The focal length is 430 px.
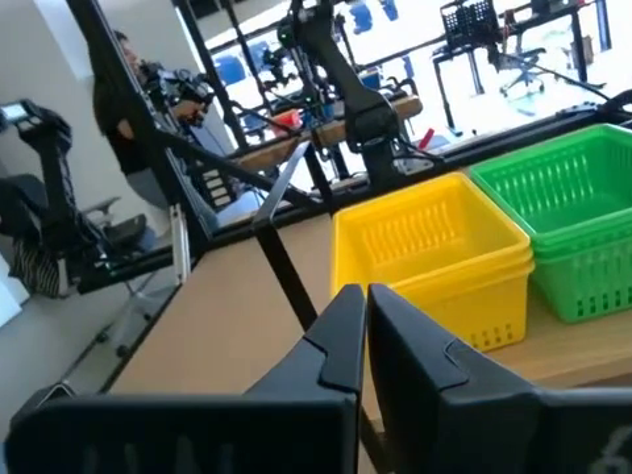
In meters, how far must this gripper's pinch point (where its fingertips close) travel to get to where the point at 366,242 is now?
0.286

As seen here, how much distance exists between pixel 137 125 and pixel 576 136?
0.689 m

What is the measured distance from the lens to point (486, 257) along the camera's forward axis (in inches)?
9.31

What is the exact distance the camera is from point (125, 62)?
744 millimetres

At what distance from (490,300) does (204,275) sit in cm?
53.2

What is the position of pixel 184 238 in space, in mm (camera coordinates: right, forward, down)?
(-240, 797, 4)

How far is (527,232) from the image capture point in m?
0.241

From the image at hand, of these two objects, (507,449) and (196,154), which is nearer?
(507,449)

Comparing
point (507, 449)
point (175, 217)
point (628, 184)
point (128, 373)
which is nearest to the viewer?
point (507, 449)

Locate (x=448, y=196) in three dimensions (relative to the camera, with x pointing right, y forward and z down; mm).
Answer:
(118, 373, -36)

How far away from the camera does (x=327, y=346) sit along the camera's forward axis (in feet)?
0.232

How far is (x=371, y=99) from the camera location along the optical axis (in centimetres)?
70.6

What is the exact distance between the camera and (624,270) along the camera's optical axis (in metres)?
0.236

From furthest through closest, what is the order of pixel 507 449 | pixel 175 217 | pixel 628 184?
pixel 175 217, pixel 628 184, pixel 507 449

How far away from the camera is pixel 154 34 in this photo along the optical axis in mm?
3077

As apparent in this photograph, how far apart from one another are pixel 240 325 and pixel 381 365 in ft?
1.420

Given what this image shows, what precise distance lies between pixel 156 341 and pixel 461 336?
1.389ft

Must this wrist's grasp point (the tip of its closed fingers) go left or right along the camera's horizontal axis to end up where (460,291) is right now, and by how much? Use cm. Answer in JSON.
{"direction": "right", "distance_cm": 6.9}

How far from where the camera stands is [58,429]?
0.034 m

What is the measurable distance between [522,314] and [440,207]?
14.2 centimetres

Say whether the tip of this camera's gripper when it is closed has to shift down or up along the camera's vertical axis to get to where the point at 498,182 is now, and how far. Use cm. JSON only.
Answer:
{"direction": "up", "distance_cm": 6.8}

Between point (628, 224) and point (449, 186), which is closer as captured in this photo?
point (628, 224)

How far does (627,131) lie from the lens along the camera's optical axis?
31.2 cm

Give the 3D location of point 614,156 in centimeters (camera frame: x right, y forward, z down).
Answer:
(24.3, 33.3, -6.6)

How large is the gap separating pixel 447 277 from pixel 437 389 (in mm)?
192

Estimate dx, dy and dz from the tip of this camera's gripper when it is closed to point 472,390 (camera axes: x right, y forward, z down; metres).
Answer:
(0.006, -0.051, 0.002)
